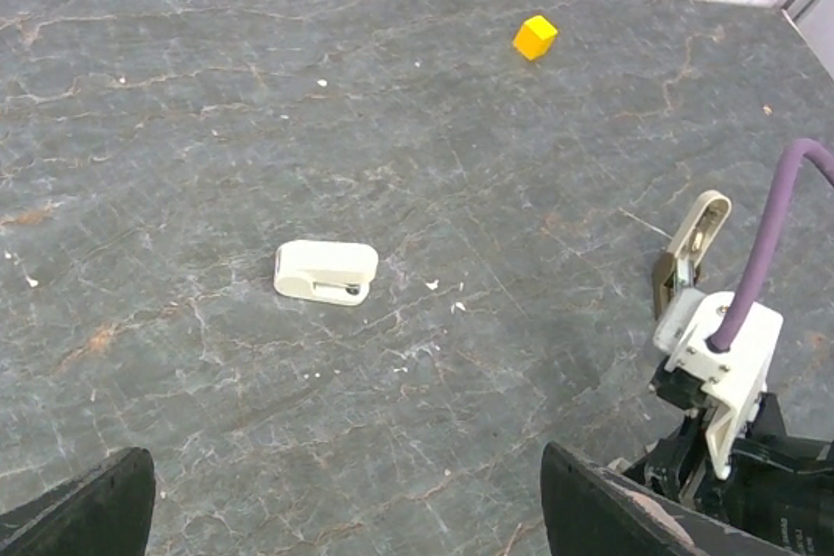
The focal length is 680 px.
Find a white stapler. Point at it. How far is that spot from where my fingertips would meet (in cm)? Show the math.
Where the fingertips would meet: pixel (343, 460), depth ≈ 14.9 cm
White stapler: pixel (321, 268), depth ≈ 43.5 cm
Forward = object depth − fingertip depth = 43.5 − 14.9 = 28.6 cm
Right of the fingertips ≈ -1.8 cm
Down from the fingertips ≈ -8.8 cm
Straight-line distance = √(forward² + right² + down²) = √(28.6² + (-1.8)² + (-8.8)²) = 30.0 cm
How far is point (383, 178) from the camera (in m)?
0.52
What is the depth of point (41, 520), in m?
0.10
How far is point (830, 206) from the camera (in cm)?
66.3
